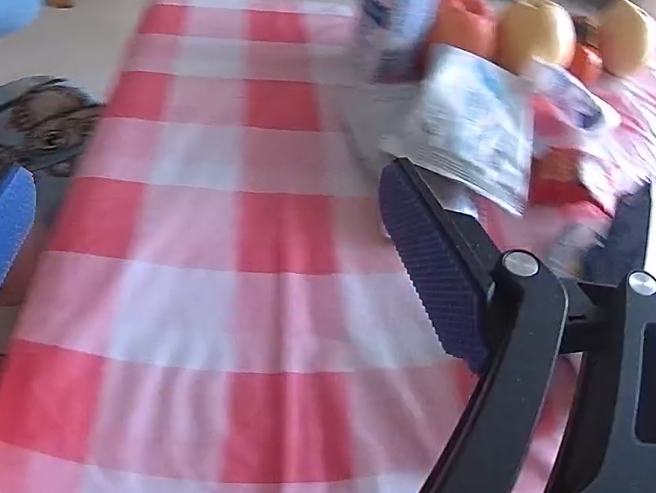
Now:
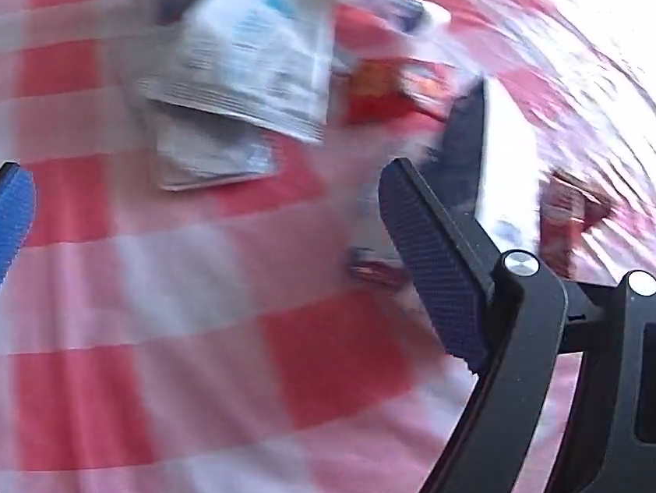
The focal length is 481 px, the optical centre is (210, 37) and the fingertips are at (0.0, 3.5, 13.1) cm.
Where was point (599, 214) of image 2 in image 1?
out of view
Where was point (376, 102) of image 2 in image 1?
[557, 187]
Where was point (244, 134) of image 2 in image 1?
[458, 198]
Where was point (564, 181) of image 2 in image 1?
out of view
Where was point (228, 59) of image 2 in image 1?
[459, 129]
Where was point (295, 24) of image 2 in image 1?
[504, 106]
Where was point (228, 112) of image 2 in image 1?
[456, 178]
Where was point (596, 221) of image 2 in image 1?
out of view
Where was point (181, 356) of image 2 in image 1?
[388, 387]
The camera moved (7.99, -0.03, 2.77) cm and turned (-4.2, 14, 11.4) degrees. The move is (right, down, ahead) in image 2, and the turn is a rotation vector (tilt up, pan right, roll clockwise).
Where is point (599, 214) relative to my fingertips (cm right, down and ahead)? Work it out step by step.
Match in image 1: out of view, so can't triangulate
Estimated depth ~ 18.2 cm
Right of the camera ~ 21.0 cm
Down from the camera ~ 9.5 cm
Offset = (right, down, depth) - fingertips = (21.0, 9.5, 18.2) - (0.0, 3.5, 13.1) = (21.0, 6.0, 5.1) cm
Is that point where the fingertips would close? no
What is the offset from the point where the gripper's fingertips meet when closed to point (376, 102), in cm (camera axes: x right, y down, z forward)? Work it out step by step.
Match in image 1: (557, 187)
Lens distortion: too large to triangulate
Estimated depth ~ 27.5 cm
Right of the camera ~ 10.0 cm
Down from the camera ~ 3.9 cm
Offset = (right, down, depth) - fingertips = (10.0, 3.9, 27.5) - (0.0, 3.5, 13.1) = (10.0, 0.4, 14.4) cm
Is that point where the fingertips would close? no
